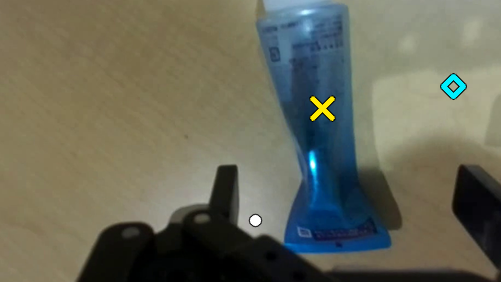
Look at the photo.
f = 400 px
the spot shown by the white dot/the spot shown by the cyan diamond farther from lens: the spot shown by the white dot
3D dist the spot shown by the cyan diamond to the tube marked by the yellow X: 2.6 inches
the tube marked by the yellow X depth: 6.9 inches
